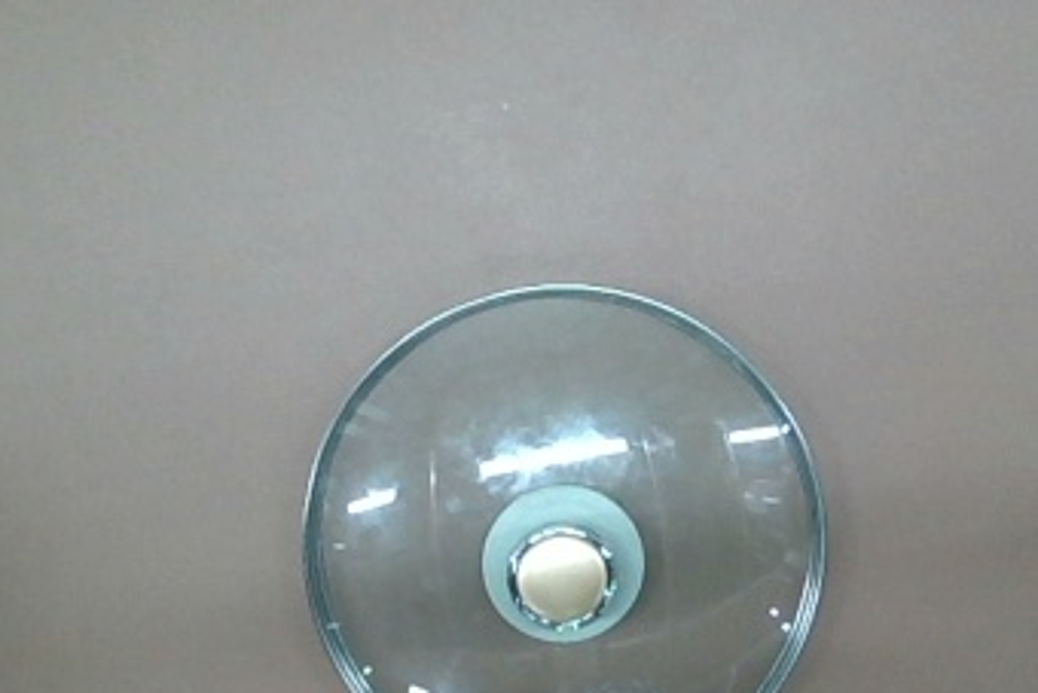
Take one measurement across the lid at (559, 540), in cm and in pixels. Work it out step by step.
Physical size ≈ 23.7 cm
Edges: (306, 540), (822, 540)
Size in the image = 822 - 306 = 516 px
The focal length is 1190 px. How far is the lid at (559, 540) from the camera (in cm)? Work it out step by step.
Distance = focal length × physical size / size in the image = 1190 × 23.7 / 516 = 54.7 cm
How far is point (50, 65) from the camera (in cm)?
51.0
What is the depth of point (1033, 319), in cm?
53.5
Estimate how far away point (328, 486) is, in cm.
53.9
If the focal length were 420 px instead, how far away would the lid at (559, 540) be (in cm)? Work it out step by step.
Distance = focal length × physical size / size in the image = 420 × 23.7 / 516 = 19.3 cm
